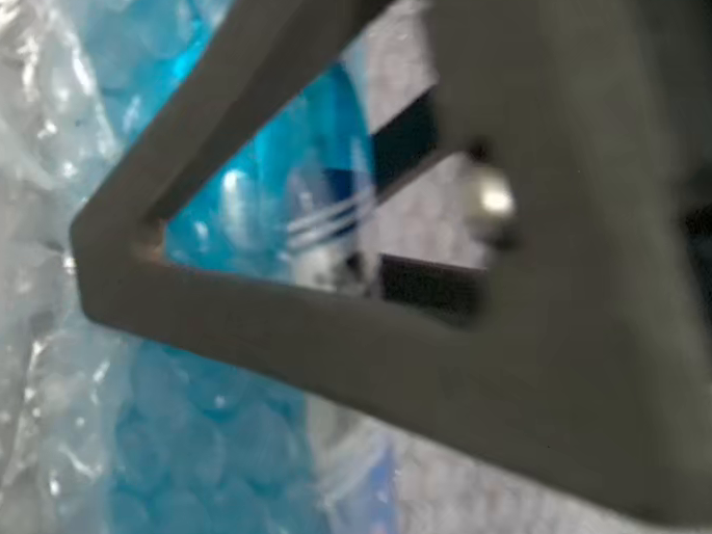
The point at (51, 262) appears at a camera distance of 0.129 metres.
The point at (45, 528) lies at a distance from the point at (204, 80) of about 0.090 metres.
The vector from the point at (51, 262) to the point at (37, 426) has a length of 0.030 metres.
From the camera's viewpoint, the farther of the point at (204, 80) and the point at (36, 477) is the point at (36, 477).
